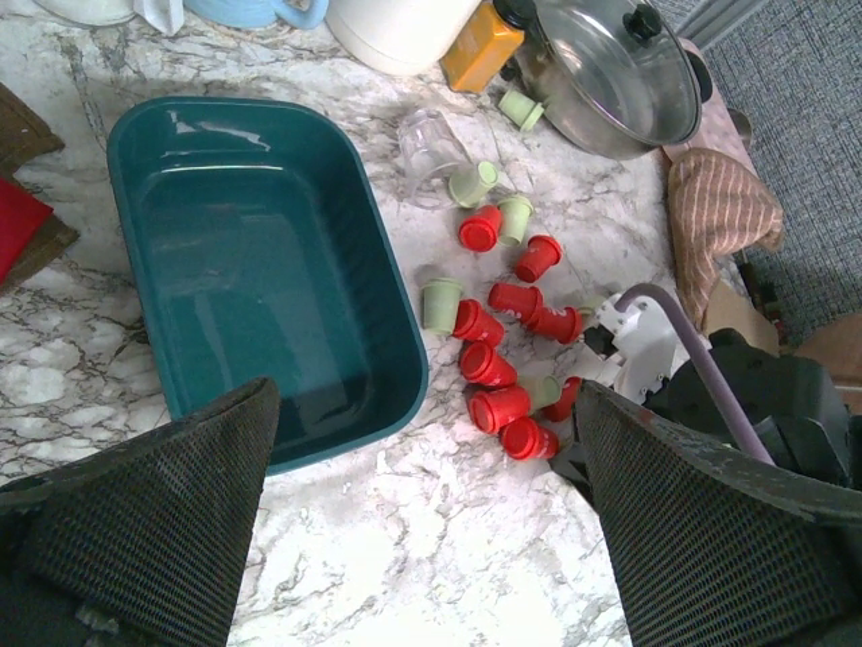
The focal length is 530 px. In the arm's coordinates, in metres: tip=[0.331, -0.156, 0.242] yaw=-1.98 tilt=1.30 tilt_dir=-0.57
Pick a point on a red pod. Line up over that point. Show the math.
Red pod: pixel (474, 324)
Where the gripper would land: (241, 471)
Gap right in the image ~ 0.165 m
Gap up in the image ~ 0.124 m
Image right, in the arm's axes = (cos(yaw), sin(yaw)) = (cos(-1.98), sin(-1.98)) = (-0.398, -0.917)
Image up, in the arm's axes = (-sin(yaw), cos(yaw)) = (0.917, -0.398)
Move = gap right * image right + gap up * image up = 0.165 * (-0.398, -0.917) + 0.124 * (0.917, -0.398) = (0.048, -0.201) m
Target = tip + move = (0.331, -0.156) + (0.048, -0.201) = (0.379, -0.357) m
Length of the move = sqrt(0.048**2 + (-0.201)**2) = 0.207 m
Lined up before the move (within 0.02 m)? 0.207 >= 0.02, so no
